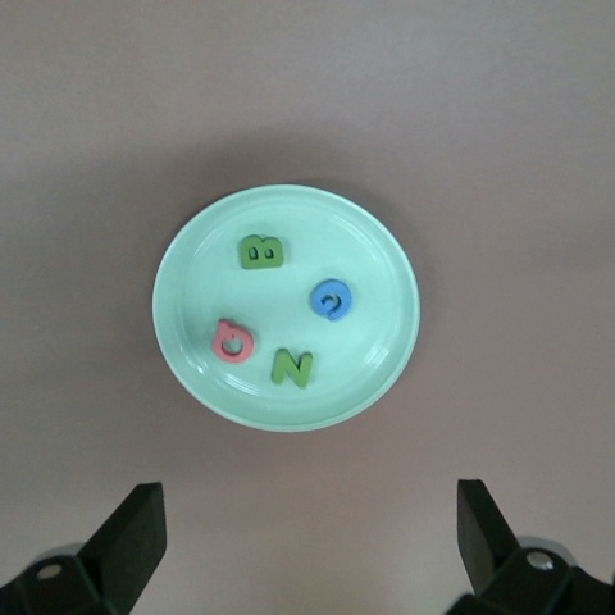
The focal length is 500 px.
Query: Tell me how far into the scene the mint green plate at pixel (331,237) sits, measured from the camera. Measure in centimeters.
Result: 37.1
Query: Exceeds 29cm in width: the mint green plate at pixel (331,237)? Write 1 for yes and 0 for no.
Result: 0
